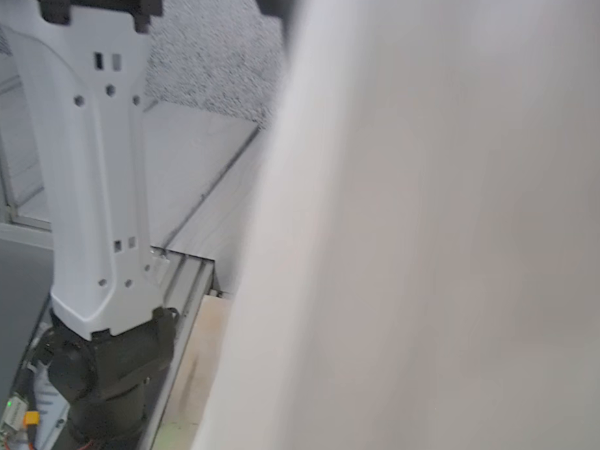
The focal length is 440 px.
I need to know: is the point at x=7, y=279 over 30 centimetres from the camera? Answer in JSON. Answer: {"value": true}
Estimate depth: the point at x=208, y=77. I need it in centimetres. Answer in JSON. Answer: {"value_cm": 57.1}
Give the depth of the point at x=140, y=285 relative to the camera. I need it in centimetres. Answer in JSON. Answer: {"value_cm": 34.5}
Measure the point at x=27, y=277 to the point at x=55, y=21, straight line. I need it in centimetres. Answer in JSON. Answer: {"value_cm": 41.3}
